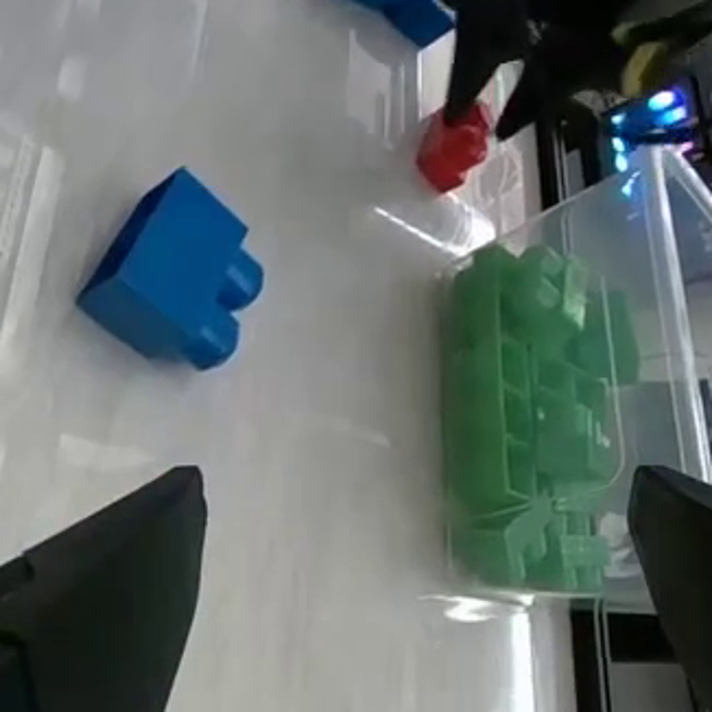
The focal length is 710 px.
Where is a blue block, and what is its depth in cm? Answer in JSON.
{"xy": [175, 271], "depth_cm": 26.6}
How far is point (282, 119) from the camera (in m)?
0.39
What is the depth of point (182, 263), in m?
0.27
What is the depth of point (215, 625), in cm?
28.1
